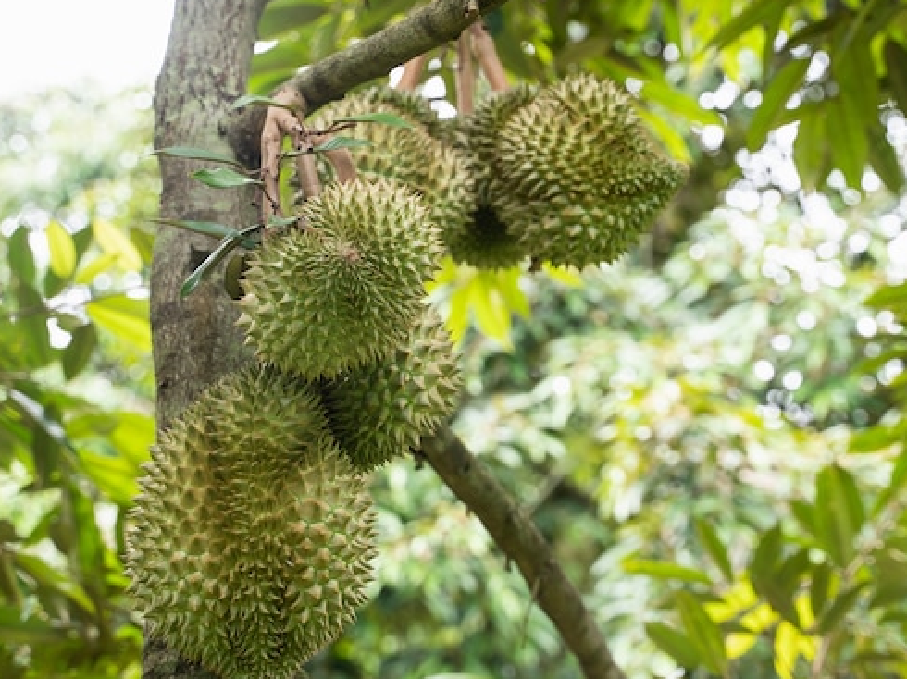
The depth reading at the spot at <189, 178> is 1.26 m.
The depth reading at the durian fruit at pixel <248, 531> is 1.16 m.
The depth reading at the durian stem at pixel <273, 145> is 1.21 m.
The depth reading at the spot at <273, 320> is 1.16 m.
